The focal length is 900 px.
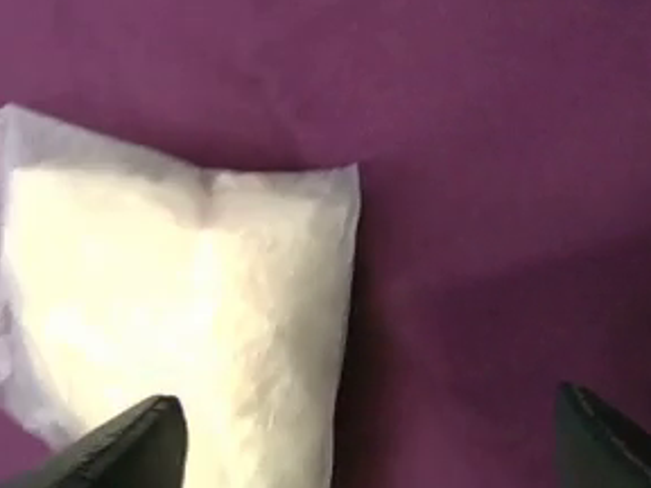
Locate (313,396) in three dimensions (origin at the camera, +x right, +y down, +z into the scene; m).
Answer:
(-0.002, 0.030, 0.177)

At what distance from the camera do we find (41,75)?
0.247 m

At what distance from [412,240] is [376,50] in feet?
0.123

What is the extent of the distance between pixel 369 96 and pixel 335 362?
0.175 feet

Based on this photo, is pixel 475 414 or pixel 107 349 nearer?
pixel 475 414

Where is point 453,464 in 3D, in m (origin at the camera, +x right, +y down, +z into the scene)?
(0.027, 0.046, 0.182)

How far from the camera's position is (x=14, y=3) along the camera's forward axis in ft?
0.813

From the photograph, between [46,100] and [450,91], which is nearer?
[450,91]

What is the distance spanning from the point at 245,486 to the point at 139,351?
38 millimetres

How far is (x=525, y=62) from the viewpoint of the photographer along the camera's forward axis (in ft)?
0.507

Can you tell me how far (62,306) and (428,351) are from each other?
0.289 ft

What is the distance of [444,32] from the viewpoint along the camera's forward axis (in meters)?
0.164

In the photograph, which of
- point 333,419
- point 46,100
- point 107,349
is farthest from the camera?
point 46,100

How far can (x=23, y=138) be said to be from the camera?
0.729 feet

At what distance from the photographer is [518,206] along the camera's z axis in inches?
6.34

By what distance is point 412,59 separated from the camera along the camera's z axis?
169 millimetres

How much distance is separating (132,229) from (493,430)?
0.089 metres

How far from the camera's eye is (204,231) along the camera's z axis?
18.4 centimetres

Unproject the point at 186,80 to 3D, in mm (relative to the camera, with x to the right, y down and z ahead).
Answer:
(-32, -37, 211)

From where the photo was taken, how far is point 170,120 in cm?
21.7

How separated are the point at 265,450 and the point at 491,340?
52mm

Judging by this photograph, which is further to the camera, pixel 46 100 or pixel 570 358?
pixel 46 100

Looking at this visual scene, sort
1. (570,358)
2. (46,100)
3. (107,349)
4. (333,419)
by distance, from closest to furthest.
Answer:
(570,358), (333,419), (107,349), (46,100)
